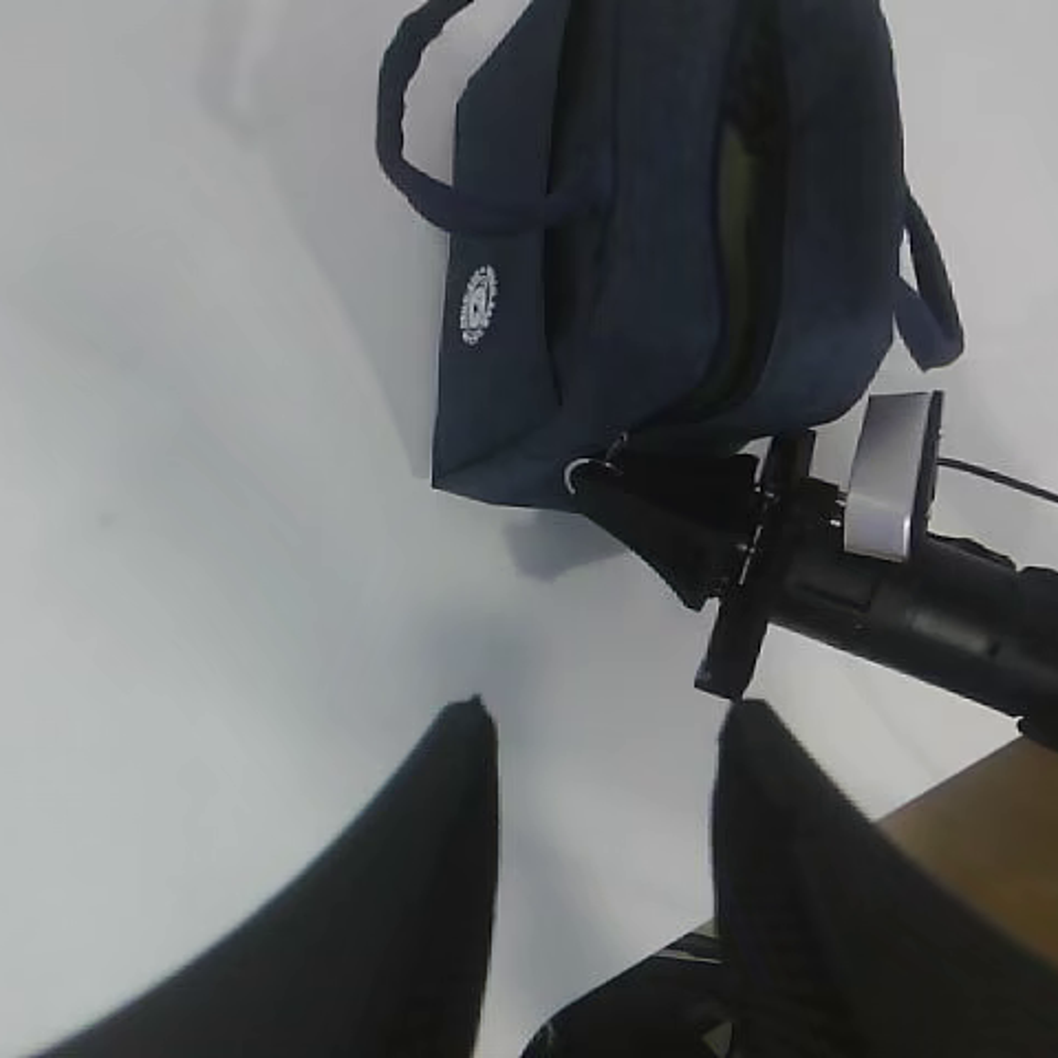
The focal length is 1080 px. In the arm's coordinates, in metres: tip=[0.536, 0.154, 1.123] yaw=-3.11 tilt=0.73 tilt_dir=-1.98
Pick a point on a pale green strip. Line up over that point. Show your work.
Pale green strip: pixel (732, 245)
Where the gripper would land: (281, 795)
Error right in the image ≈ 0.088 m
Error up in the image ≈ 0.148 m
Image right, in the arm's axes = (cos(yaw), sin(yaw)) = (cos(-3.11), sin(-3.11)) = (-1.000, -0.032)
Image up, in the arm's axes = (-sin(yaw), cos(yaw)) = (0.032, -1.000)
Move = error right * image right + error up * image up = 0.088 * (-1.000, -0.032) + 0.148 * (0.032, -1.000) = (-0.083, -0.151) m
Goal = tip + move = (0.536, 0.154) + (-0.083, -0.151) = (0.453, 0.003) m
Distance to move = sqrt((-0.083)^2 + (-0.151)^2) = 0.172 m
Lined up before the move (within 0.02 m)? 0.172 >= 0.02, so no
